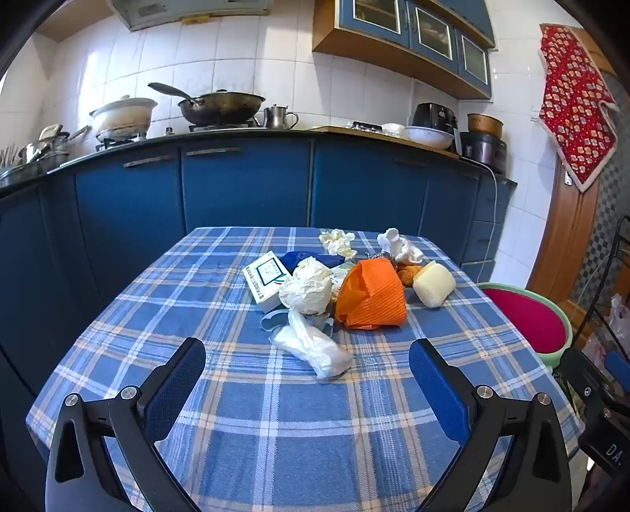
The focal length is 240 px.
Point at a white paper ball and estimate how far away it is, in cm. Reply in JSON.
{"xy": [307, 286], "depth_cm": 20.5}
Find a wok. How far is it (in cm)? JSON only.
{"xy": [221, 104], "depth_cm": 63.6}
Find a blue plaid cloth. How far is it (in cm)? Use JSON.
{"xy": [276, 414], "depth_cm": 16.0}
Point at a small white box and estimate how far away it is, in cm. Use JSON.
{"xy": [264, 282], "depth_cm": 28.9}
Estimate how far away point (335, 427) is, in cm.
15.0
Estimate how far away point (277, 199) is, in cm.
69.4
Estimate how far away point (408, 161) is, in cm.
75.3
